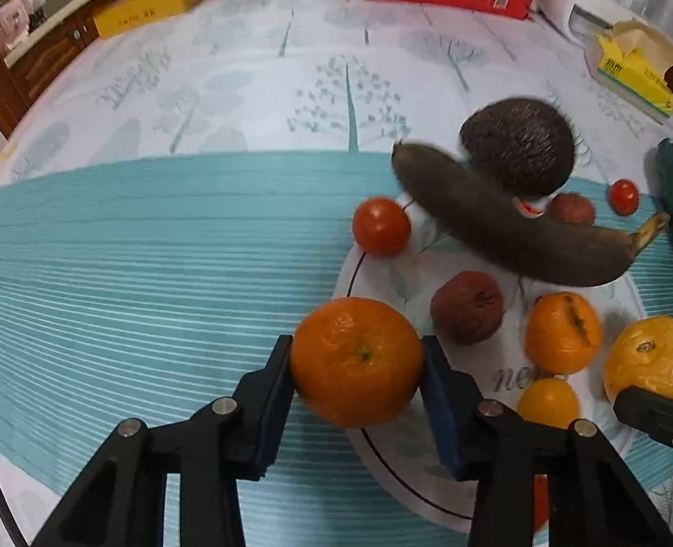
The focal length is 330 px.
What distance separates the orange at pixel (x=357, y=360) from point (x=183, y=435) in millimetres? A rough figure will do. Reply in plain English.
Answer:
The actual distance between the orange at pixel (x=357, y=360) and point (x=183, y=435) is close to 54 mm.
does point (x=119, y=281) sit further than 400 mm away from the lens
Answer:
No
distance camera the orange at pixel (x=357, y=360)
(Unit: millimetres) A rough figure will do. Reply in plain English.
Answer:
The distance from the camera to the orange at pixel (x=357, y=360) is 95 mm.
As seen in the photo, which lies farther from the camera: point (x=592, y=327) or point (x=630, y=201)? Reply in plain English.
Answer:
Ranking point (x=592, y=327) and point (x=630, y=201) by depth, the farther comes out as point (x=630, y=201).
Estimate depth: point (x=195, y=48). (Unit: millimetres) A rough figure will do. Reply in plain English.
Answer:
By my estimate, point (x=195, y=48) is 269 mm from the camera.
Say the depth of point (x=243, y=39). (Unit: millimetres) A rough figure will do. Reply in plain English.
Answer:
By my estimate, point (x=243, y=39) is 270 mm from the camera.
Hey, which is nearer the camera, point (x=98, y=76) or point (x=183, y=435)? Reply in plain English.
Answer:
Comparing how far point (x=98, y=76) and point (x=183, y=435) are from the camera, the nearer is point (x=183, y=435).
